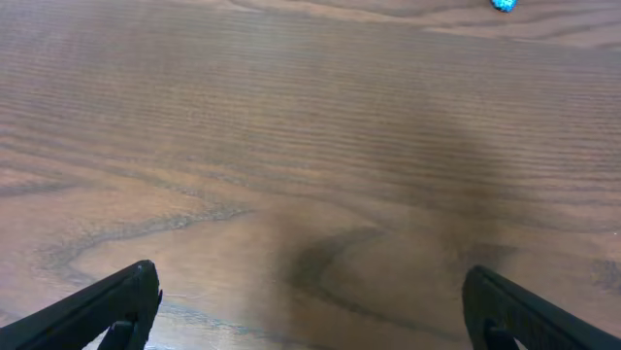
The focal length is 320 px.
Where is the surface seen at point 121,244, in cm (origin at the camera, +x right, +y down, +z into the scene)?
(-10.7, 4.1, 18.0)

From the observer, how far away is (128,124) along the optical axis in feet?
0.71

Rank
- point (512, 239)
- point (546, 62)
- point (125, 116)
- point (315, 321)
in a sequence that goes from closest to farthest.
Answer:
point (315, 321) < point (512, 239) < point (125, 116) < point (546, 62)

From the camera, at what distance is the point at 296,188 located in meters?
0.20

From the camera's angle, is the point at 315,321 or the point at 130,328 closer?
the point at 130,328

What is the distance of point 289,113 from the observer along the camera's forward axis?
223mm

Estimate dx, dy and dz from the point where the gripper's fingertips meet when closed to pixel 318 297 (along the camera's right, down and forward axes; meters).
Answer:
(0.006, 0.031, 0.074)

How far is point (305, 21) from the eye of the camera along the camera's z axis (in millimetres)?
266

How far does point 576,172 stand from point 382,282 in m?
0.15

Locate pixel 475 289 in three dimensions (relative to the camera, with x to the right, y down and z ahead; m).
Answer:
(0.046, 0.031, 0.085)

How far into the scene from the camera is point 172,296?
0.550ft

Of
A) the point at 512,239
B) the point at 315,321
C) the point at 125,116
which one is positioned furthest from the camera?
the point at 125,116

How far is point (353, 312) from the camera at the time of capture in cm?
16.5

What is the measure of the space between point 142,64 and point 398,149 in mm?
203

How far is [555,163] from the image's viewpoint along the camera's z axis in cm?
20.7

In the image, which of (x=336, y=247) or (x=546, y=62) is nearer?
(x=336, y=247)

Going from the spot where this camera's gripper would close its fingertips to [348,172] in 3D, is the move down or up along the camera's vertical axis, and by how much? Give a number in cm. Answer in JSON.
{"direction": "up", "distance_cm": 3.6}

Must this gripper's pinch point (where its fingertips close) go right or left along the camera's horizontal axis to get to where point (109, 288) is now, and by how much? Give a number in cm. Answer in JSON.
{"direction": "left", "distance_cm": 4.9}

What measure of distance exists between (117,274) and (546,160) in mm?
247

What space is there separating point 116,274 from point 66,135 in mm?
179

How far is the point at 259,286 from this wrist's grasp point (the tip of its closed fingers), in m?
0.08

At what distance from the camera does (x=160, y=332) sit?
16.0 centimetres

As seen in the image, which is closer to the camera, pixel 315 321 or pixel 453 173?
pixel 315 321

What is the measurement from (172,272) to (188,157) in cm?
7.3

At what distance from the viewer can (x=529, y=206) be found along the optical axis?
19.3 centimetres

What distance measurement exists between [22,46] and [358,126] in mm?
273

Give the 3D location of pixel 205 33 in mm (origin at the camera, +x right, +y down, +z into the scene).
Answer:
(-84, -115, 258)
